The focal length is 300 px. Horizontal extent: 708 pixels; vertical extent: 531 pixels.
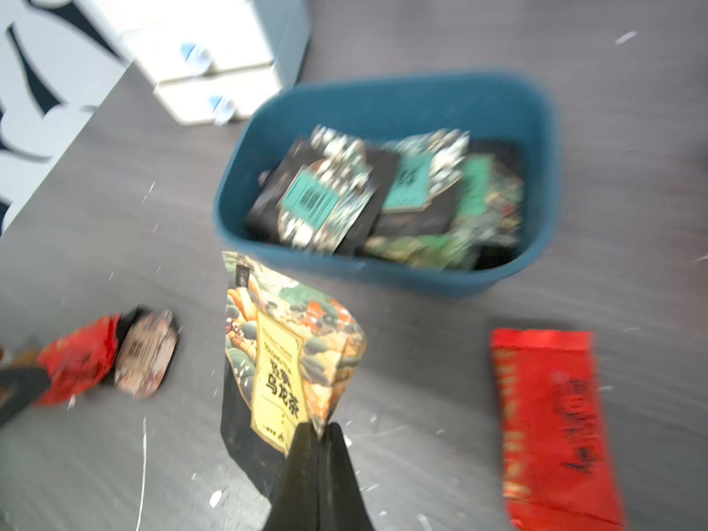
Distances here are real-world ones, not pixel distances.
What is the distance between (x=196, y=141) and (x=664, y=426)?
0.498m

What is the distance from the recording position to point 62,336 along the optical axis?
0.992ft

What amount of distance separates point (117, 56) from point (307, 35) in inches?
16.36

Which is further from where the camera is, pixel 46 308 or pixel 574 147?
pixel 46 308

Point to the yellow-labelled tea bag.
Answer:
(282, 359)

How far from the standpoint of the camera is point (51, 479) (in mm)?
241

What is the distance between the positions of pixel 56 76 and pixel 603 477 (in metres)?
0.811

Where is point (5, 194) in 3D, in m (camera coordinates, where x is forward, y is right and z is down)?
(0.431, -0.570, -0.109)

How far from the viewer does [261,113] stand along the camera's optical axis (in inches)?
10.81

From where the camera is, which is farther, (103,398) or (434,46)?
(434,46)

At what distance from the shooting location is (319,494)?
0.217 ft

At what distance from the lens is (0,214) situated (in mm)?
429

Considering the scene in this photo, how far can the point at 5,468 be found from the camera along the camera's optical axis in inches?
10.00

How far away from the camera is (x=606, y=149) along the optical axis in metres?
0.263

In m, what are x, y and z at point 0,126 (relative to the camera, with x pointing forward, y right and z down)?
(0.412, -0.554, -0.204)

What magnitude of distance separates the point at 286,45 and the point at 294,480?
40.4 centimetres

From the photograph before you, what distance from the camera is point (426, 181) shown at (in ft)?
0.760

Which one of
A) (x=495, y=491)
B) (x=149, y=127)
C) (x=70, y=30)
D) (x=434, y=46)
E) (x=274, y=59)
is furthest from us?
(x=70, y=30)
